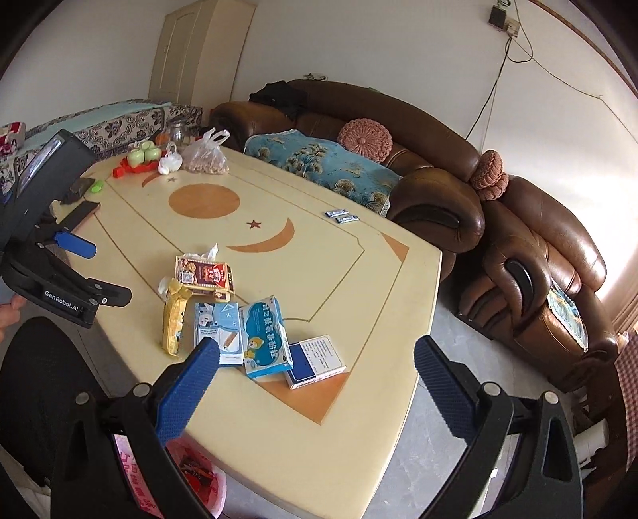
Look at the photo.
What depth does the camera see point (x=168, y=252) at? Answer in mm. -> 425 mm
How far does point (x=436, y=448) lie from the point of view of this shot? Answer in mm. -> 657 mm
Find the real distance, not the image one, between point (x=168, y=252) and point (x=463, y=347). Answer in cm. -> 133.3 cm
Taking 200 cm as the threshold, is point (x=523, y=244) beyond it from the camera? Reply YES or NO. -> NO
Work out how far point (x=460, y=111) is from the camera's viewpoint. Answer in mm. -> 1331 mm
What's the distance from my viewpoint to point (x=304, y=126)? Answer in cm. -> 164.2 cm
